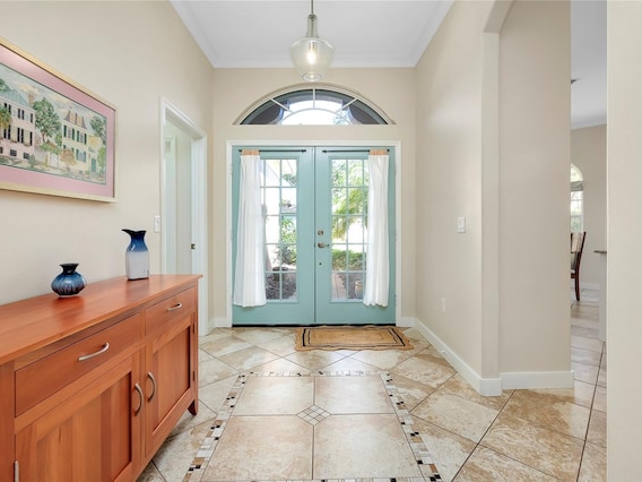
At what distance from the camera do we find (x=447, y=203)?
2.62 metres

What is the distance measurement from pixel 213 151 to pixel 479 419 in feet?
11.3

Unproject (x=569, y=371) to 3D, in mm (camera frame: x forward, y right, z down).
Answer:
(2113, 1749, 920)

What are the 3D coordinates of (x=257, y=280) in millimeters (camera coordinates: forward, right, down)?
(3493, -725, 445)

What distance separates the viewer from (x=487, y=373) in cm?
205

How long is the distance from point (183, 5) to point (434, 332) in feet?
12.1

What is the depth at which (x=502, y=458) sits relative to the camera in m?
1.47

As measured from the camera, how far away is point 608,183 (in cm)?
92

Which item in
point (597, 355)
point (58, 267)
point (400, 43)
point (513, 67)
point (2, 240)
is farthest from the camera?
point (400, 43)

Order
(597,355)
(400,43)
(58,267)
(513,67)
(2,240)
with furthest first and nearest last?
1. (400,43)
2. (597,355)
3. (513,67)
4. (58,267)
5. (2,240)

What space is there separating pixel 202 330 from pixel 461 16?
3655 millimetres

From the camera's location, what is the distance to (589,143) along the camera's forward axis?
5.59m

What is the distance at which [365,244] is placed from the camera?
11.8 feet

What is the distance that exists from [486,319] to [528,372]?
1.67 ft

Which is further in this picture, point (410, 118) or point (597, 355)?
point (410, 118)

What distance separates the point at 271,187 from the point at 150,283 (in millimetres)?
2150

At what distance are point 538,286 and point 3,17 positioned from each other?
3.09 metres

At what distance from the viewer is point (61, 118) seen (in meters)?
1.41

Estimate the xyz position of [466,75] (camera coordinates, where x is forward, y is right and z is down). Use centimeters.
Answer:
(224, 108, -123)

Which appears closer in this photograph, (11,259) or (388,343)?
(11,259)

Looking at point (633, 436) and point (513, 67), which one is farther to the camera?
point (513, 67)

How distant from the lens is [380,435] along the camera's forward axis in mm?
1648

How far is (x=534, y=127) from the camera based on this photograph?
205cm
